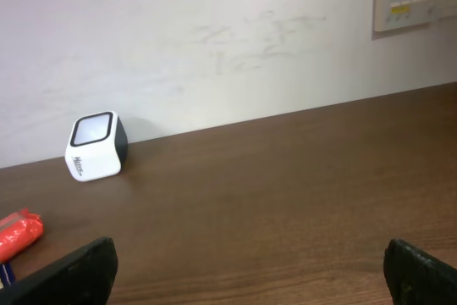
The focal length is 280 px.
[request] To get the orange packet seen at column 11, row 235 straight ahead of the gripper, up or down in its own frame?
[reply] Down.
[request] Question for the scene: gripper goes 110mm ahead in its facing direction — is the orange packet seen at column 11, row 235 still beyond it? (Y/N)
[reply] Y.
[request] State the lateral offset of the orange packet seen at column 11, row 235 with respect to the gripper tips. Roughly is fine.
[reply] 314mm to the left.
